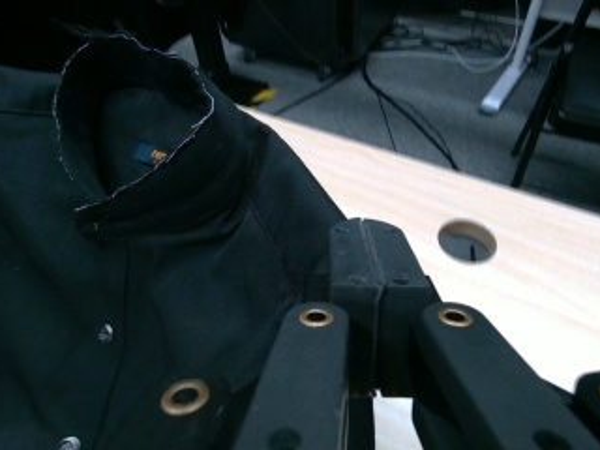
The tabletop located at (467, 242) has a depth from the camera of 35 cm.
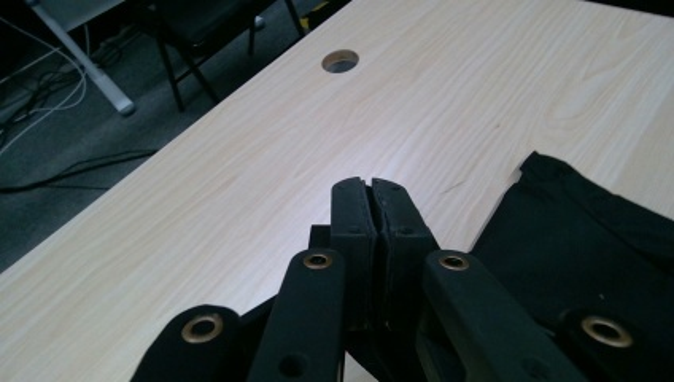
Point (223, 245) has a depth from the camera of 33 cm.
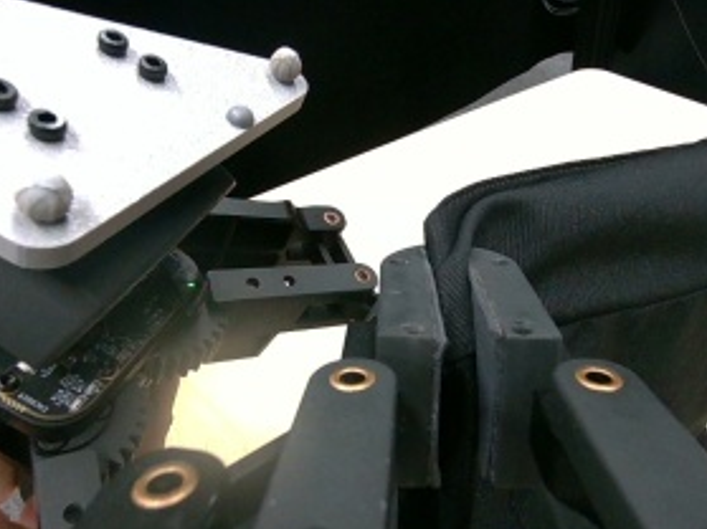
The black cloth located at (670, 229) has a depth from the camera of 12 cm.
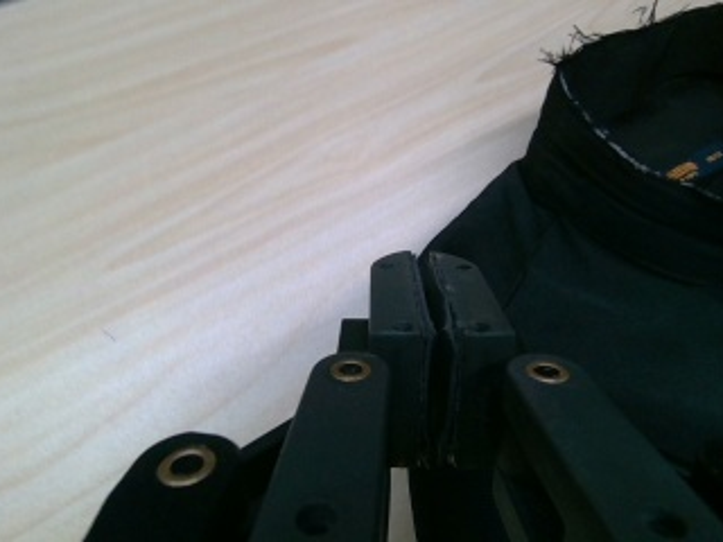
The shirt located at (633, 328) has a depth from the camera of 17 cm.
